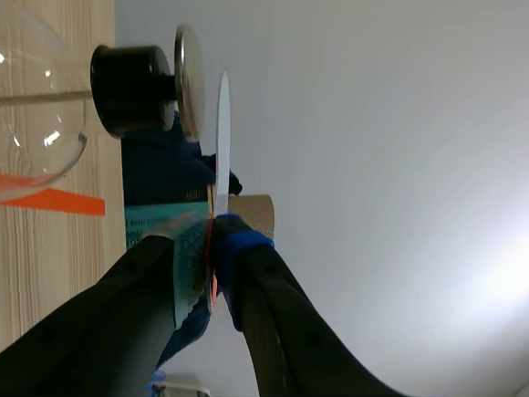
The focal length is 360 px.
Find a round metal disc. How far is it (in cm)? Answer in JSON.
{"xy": [187, 50], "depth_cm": 14.6}
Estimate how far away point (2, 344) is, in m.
0.241
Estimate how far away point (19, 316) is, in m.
0.260
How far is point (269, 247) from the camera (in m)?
0.101
